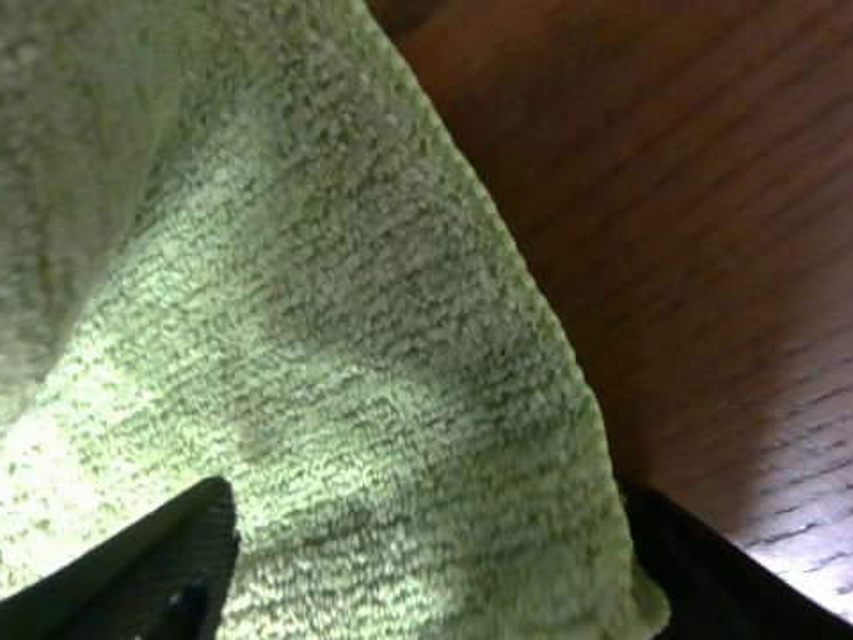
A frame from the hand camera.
Up or down in the image to point at the cloth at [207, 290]?
Answer: up
Depth to the cloth, please.
Answer: about 98mm
Give the lateral move that would center the gripper on the cloth.
Answer: 37mm to the left
